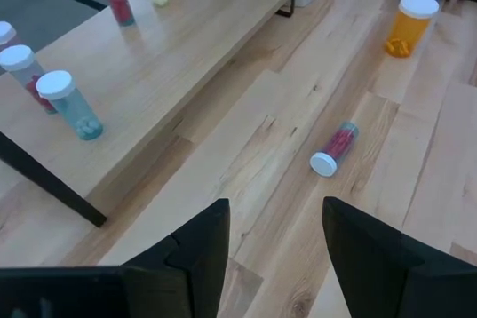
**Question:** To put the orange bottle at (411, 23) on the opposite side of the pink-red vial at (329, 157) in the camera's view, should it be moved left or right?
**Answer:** left

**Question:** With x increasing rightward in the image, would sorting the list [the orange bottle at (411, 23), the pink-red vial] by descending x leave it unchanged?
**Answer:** yes

